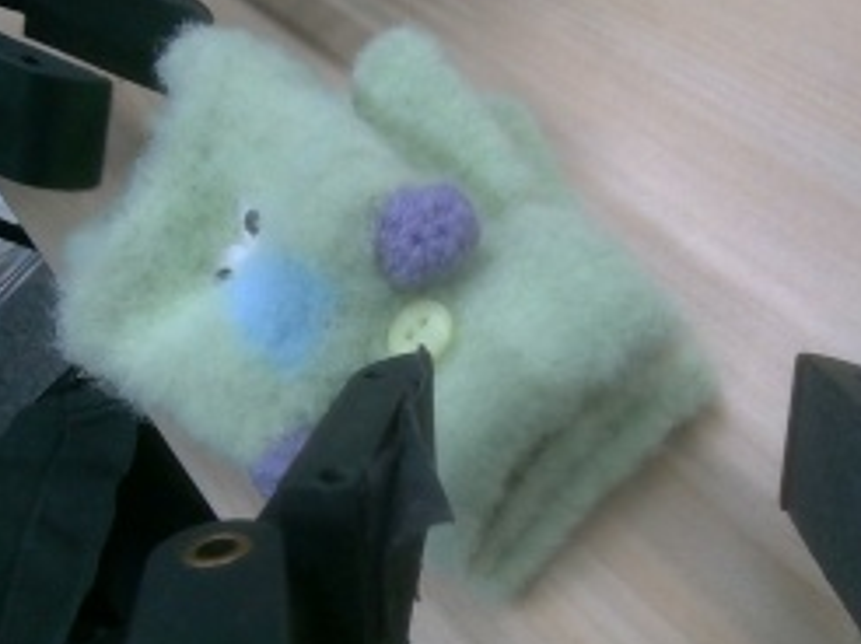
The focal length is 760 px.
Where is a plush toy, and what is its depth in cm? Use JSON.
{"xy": [337, 232], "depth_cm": 12.9}
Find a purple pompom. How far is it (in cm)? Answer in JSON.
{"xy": [411, 229], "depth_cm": 12.7}
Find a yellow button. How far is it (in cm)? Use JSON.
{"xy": [421, 327], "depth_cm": 12.5}
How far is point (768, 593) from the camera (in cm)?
12.7
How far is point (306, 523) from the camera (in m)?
0.07
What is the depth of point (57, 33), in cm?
17.5
